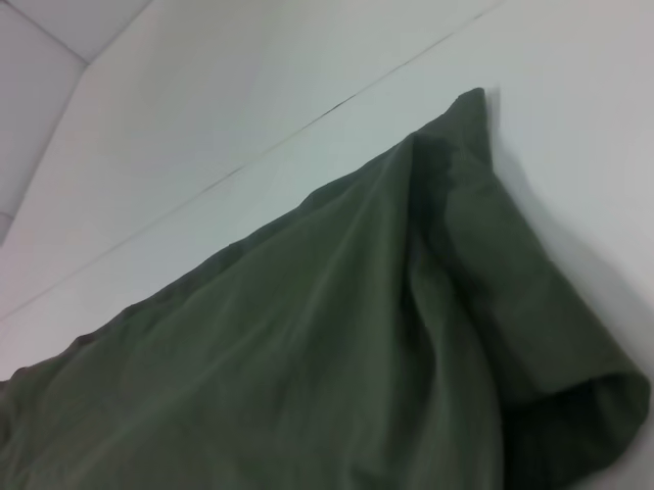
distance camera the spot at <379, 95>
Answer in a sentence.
It's roughly 41.0 centimetres from the lens.
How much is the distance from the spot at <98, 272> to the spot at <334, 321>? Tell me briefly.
Straight line: 37.5 centimetres.
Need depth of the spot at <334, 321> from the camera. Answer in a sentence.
It's 32.2 centimetres away.
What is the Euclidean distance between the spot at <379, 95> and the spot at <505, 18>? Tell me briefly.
Just about 9.1 centimetres.
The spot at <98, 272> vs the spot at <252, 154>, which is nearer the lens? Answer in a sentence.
It looks like the spot at <252, 154> is nearer.
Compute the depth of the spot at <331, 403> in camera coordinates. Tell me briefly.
About 28.6 centimetres.
